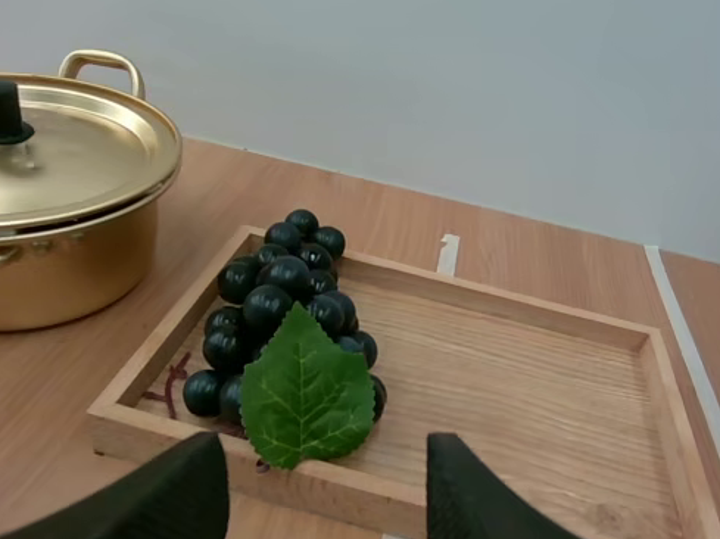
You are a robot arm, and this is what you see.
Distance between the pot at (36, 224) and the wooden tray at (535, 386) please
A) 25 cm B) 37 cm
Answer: A)
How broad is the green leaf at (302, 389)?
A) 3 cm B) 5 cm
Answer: B)
